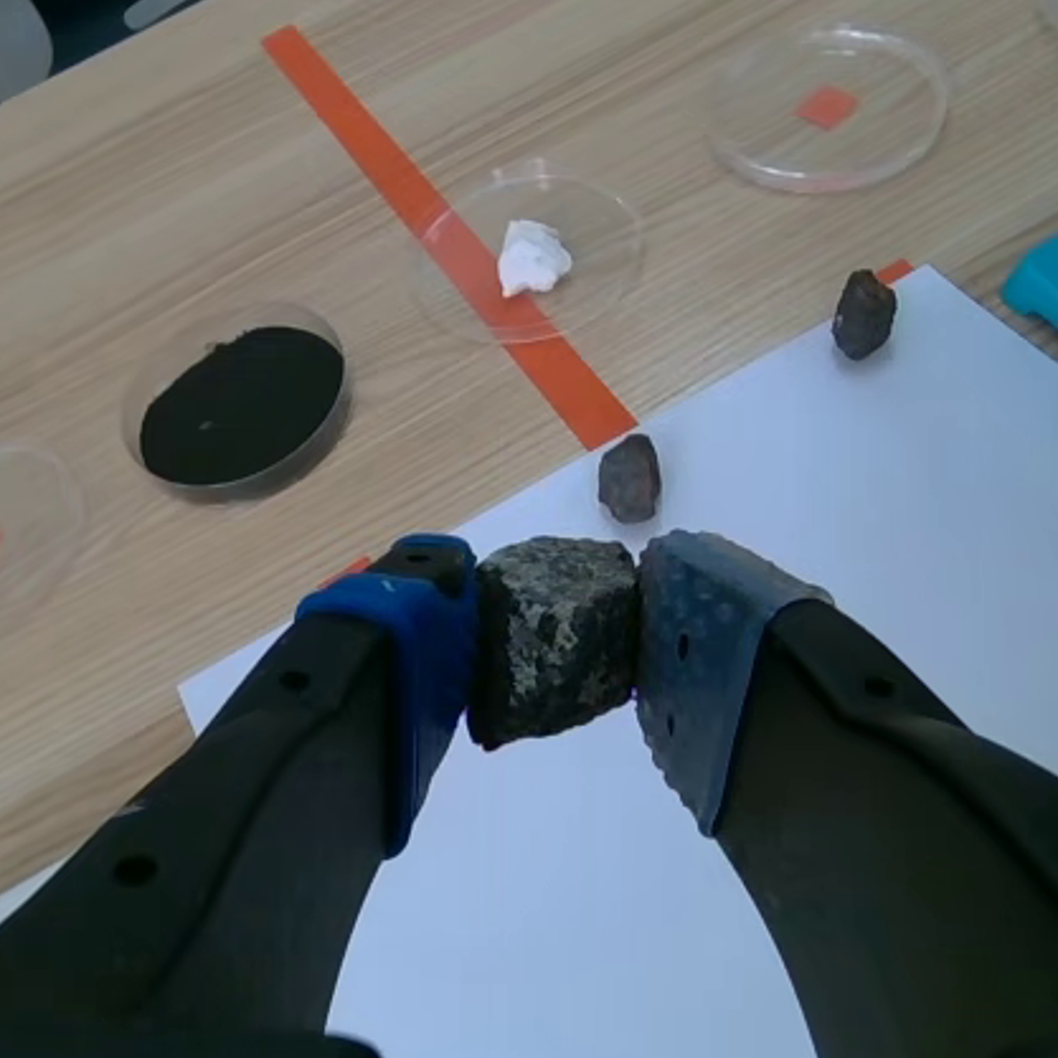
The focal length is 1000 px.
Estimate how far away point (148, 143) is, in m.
0.487
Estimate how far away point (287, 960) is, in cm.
9.4
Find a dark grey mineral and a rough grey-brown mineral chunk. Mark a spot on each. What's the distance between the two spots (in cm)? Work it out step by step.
Dark grey mineral: pixel (861, 323), depth ≈ 32.7 cm
Rough grey-brown mineral chunk: pixel (556, 645), depth ≈ 13.9 cm
Gap in the image plane ≈ 15.0 cm
Depth gap = 32.7 − 13.9 = 18.8 cm
Total distance = √(gap in the image plane² + depth gap²) = √(15.0² + 18.8²) = 24.1 cm
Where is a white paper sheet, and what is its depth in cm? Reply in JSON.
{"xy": [564, 980], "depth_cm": 25.8}
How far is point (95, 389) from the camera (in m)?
0.407
